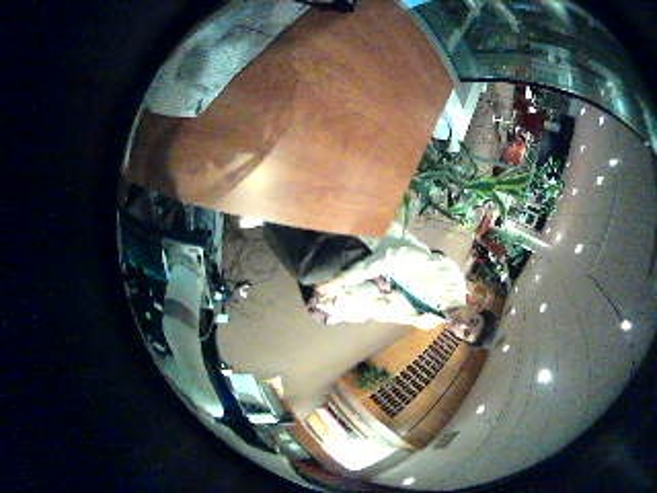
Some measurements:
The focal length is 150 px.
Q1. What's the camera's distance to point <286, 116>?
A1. About 7.6 in

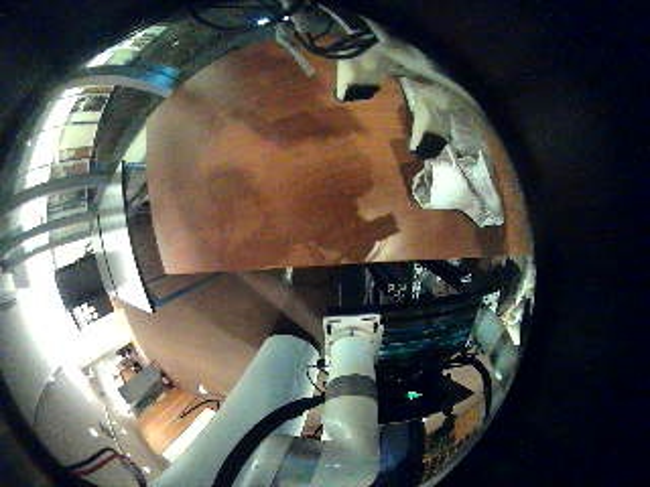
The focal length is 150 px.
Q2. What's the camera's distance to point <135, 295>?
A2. About 27.6 in

